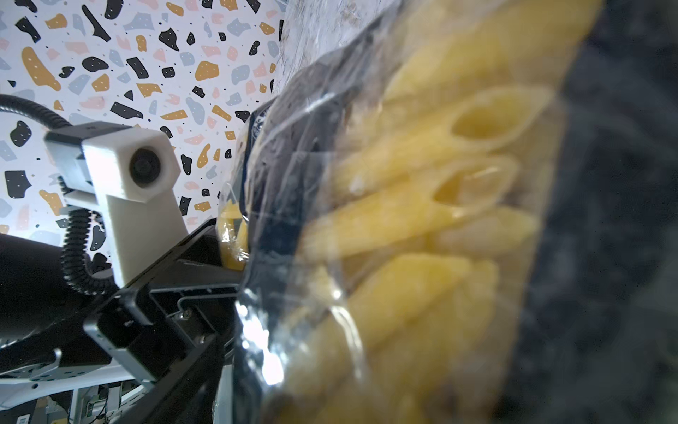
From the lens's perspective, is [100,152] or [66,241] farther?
[66,241]

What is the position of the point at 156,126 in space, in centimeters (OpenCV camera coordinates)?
(-44.4, -19.7, 59.7)

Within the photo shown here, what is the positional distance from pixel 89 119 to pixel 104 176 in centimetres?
63.5

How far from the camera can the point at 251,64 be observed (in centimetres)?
66.1

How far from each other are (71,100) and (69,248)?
0.60m

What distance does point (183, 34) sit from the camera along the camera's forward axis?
580mm

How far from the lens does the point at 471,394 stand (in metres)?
0.05

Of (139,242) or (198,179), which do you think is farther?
(198,179)

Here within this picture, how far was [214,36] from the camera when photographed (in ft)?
2.00

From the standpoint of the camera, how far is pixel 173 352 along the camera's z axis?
0.15 meters

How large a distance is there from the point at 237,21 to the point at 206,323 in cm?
73.1

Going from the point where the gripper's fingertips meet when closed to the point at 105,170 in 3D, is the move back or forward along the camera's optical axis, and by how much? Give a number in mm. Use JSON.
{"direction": "forward", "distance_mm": 23}

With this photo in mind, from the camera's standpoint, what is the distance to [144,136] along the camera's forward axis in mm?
129

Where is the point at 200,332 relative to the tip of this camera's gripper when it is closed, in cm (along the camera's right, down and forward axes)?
(-8.1, 2.0, 5.3)

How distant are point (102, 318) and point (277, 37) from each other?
751 mm

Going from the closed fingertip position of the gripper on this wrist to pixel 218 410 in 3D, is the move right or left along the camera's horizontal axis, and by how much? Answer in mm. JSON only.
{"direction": "left", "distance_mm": 44}

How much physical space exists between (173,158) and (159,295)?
0.08 metres

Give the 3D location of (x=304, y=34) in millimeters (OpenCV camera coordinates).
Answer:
(-58, -324, 470)

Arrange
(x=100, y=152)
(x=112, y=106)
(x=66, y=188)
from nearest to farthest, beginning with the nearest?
(x=100, y=152)
(x=66, y=188)
(x=112, y=106)

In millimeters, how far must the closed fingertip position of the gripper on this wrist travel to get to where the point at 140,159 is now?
132

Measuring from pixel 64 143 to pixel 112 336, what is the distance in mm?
95

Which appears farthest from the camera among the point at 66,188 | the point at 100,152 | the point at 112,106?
the point at 112,106

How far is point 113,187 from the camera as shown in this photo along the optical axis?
121 millimetres

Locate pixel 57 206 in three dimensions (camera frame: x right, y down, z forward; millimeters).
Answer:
(-635, -9, 548)

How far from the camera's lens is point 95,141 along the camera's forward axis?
113mm

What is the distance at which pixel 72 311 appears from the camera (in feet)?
0.53

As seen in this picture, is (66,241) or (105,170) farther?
(66,241)
